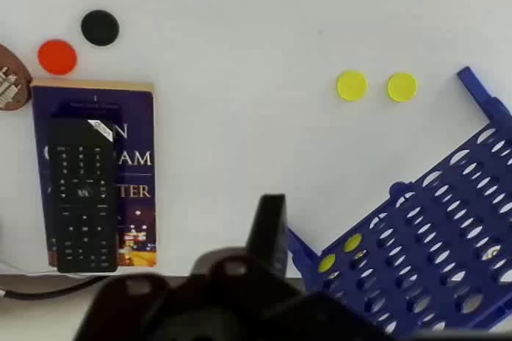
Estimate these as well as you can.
From the viewpoint of this photo, the white table located at [242, 100] is 0.550 m away.
A grasp on the remote located at [82, 202] requires a jaw opening of about 0.063 m.
Measured point to point, the book located at [136, 210] and the remote located at [82, 202] are 0.055 m apart.
